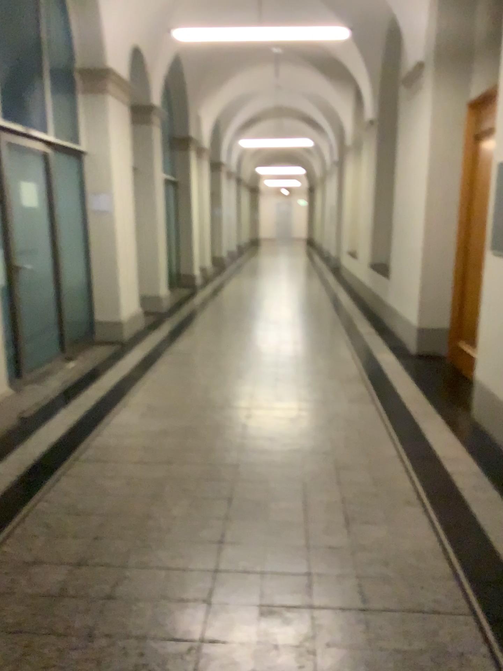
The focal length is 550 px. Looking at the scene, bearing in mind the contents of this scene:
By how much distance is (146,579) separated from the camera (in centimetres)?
229

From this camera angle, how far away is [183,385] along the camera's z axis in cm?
474

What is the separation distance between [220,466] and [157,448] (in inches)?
19.5

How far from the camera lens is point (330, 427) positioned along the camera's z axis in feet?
12.8

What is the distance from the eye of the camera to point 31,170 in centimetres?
497

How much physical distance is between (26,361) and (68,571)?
282cm

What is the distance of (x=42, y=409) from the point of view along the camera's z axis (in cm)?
428

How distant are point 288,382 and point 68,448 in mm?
1979

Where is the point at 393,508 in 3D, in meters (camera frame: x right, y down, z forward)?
(0.73, 0.93, 2.84)

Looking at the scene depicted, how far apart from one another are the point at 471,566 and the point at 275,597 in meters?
0.88

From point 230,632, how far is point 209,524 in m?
0.71

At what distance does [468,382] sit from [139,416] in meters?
2.70

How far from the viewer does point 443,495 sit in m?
2.99

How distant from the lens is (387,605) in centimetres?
214

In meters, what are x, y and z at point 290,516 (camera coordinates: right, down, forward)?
(0.20, 0.94, 2.75)

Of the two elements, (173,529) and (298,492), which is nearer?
(173,529)

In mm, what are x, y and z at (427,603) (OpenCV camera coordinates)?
(688, 1070, 2156)

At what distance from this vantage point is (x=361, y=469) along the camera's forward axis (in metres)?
3.26

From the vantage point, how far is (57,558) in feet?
7.99
